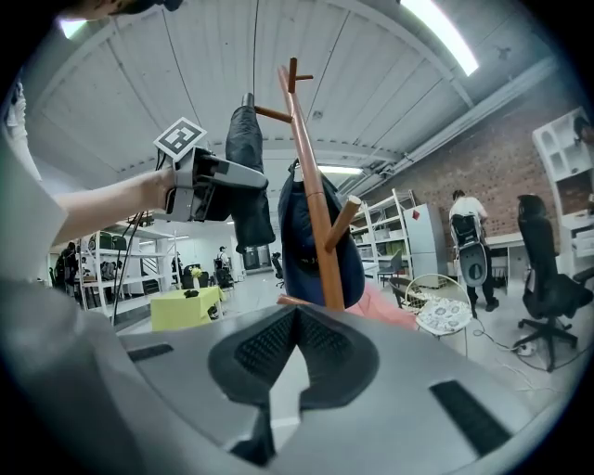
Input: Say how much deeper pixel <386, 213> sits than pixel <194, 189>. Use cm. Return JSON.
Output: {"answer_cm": 284.4}
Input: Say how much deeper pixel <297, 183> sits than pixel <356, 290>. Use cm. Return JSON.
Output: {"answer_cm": 4.3}
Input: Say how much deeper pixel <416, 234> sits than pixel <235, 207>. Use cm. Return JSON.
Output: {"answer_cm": 172.4}
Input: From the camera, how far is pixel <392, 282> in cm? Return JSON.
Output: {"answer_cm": 112.0}
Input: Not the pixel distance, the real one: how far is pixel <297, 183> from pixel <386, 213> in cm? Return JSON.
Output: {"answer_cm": 351.2}
